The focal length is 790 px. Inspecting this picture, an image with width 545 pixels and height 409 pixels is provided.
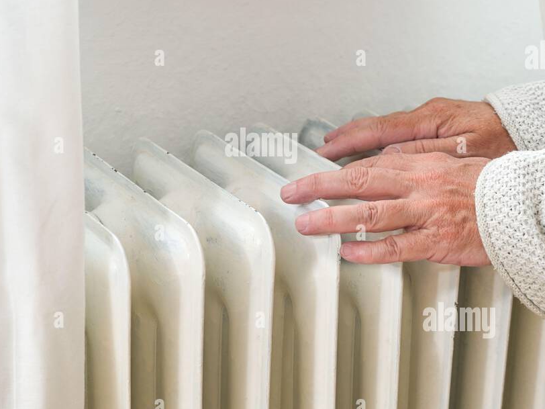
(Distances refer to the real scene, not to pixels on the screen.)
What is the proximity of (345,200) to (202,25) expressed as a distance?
0.31 metres

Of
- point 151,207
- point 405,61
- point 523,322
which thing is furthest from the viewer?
point 405,61

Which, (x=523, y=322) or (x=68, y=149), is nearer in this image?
(x=68, y=149)

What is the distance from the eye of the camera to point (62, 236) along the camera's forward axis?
62 cm

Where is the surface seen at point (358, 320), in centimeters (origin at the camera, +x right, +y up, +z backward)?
(8, -11, -78)

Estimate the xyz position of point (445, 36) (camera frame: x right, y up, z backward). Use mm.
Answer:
(221, 215, -1004)

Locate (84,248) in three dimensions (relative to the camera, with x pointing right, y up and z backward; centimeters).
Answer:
(-16, -4, -65)

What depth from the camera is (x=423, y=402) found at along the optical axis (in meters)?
0.79

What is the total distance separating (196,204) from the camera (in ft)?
2.41

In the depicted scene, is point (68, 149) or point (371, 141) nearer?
point (68, 149)

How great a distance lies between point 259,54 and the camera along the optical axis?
0.94 m

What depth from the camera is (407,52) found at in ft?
3.27

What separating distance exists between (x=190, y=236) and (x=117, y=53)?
305mm

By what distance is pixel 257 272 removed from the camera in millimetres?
682

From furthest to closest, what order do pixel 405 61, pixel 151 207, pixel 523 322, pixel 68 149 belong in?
pixel 405 61
pixel 523 322
pixel 151 207
pixel 68 149

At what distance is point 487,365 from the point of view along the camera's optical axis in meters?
0.79

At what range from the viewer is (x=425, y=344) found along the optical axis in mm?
764

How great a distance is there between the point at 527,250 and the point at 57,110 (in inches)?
15.6

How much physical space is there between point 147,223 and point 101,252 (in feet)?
0.16

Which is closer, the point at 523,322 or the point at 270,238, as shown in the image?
the point at 270,238

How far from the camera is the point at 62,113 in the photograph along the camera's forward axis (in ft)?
1.95

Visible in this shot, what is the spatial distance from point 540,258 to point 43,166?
0.41 metres

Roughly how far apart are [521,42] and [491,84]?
67 mm
